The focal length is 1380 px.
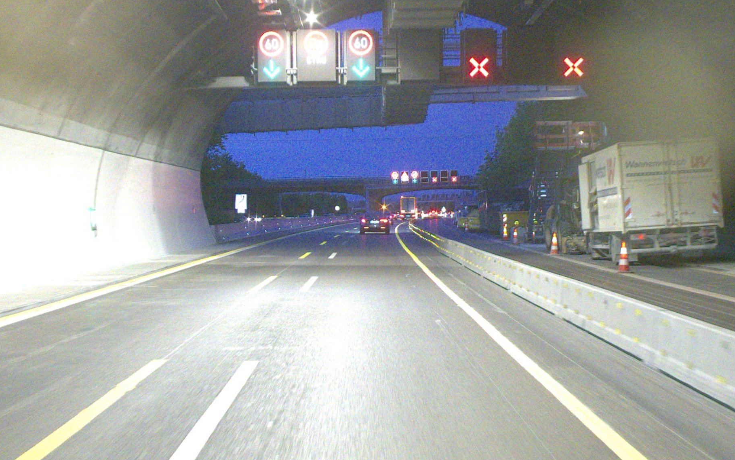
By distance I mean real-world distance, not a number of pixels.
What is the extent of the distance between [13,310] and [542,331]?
756 cm

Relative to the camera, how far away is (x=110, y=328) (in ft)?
57.7

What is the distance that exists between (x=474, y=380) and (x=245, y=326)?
606 centimetres

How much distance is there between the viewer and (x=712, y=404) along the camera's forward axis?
1094 centimetres

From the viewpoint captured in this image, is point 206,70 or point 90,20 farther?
point 206,70

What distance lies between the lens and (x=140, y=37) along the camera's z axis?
29752 millimetres

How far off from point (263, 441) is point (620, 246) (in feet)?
97.8

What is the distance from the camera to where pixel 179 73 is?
36478 mm

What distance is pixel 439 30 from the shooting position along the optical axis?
39540 millimetres

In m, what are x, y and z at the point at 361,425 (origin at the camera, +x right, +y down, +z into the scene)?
(-0.05, 1.38, 9.86)

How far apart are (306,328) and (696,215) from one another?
19.5 metres

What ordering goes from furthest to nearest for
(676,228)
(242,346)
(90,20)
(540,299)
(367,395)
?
(676,228) → (90,20) → (540,299) → (242,346) → (367,395)

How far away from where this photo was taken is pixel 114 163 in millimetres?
34926

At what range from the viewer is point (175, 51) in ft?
111

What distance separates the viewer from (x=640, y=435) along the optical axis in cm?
942

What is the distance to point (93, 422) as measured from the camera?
9.94m

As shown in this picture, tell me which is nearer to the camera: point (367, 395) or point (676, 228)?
point (367, 395)

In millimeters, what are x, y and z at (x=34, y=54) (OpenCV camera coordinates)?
(-5757, -3006, 23941)

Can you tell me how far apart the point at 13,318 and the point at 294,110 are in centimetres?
4130

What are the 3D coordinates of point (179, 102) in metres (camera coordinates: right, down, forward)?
(-5.38, -3.60, 39.57)

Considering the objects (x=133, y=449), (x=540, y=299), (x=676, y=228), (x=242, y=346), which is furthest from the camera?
(x=676, y=228)

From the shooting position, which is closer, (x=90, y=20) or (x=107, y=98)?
(x=90, y=20)

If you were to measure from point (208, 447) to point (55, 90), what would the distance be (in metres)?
18.8
